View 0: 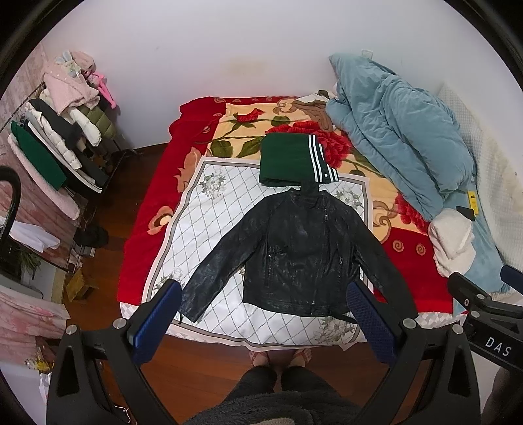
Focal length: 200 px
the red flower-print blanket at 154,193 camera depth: 89 cm
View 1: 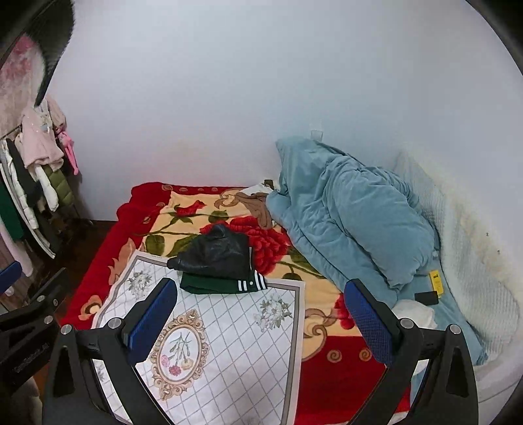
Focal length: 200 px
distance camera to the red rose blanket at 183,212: 119 cm
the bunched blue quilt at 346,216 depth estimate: 79 cm
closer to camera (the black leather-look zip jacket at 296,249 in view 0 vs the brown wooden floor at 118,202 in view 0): The black leather-look zip jacket
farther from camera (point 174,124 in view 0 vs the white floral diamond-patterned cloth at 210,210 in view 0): Point 174,124 in view 0
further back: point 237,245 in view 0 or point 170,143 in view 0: Point 170,143 in view 0
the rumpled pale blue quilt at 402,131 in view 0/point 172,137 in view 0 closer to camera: The rumpled pale blue quilt at 402,131 in view 0
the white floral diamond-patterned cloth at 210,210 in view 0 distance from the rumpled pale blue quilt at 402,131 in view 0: 98 cm
